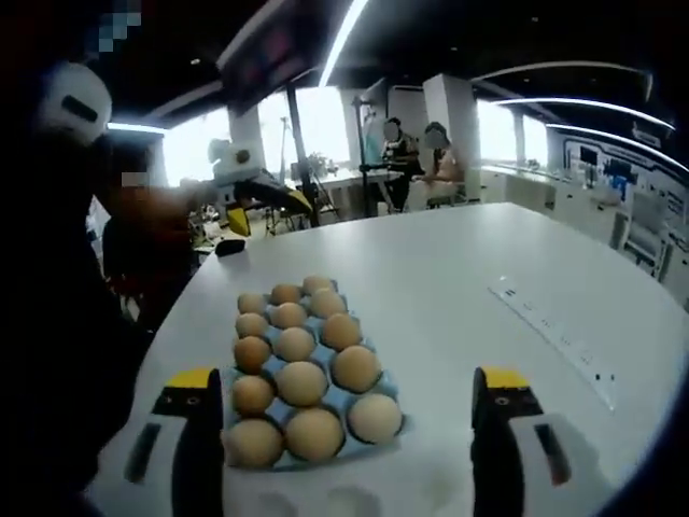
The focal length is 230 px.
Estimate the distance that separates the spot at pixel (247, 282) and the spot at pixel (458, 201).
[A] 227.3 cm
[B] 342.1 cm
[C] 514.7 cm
A

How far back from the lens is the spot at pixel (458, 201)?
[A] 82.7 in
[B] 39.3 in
A

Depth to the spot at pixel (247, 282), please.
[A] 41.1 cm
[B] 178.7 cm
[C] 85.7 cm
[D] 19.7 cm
A

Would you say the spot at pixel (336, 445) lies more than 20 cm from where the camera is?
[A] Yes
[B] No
B

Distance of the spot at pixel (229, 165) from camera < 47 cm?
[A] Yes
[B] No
A

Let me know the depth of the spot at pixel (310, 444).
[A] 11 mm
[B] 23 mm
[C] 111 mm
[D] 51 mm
C

